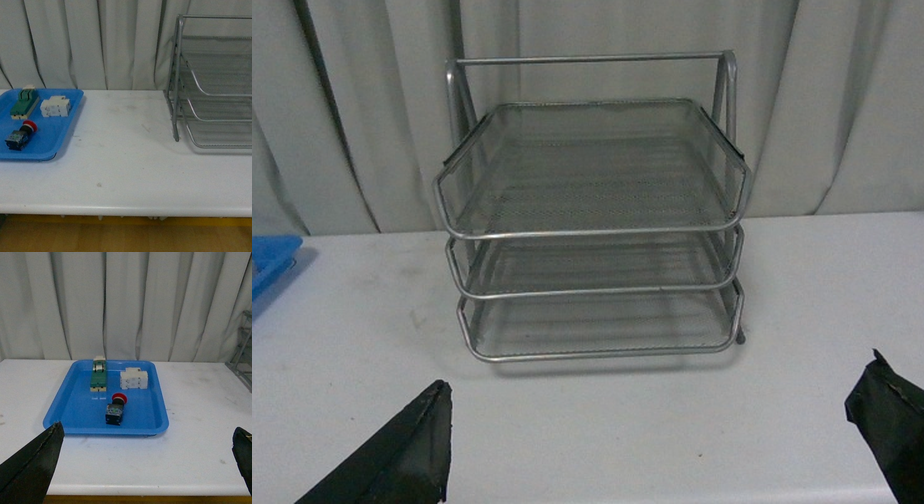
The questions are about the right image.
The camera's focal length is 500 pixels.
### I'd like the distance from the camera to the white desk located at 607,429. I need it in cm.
Roughly 42.6 cm

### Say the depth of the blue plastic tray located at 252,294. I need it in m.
Roughly 0.603 m

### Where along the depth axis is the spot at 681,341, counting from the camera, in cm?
Roughly 52.1 cm

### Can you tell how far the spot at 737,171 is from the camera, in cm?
Roughly 41.8 cm

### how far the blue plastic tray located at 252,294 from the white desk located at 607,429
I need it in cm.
Roughly 47.2 cm

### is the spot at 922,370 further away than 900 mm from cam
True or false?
False

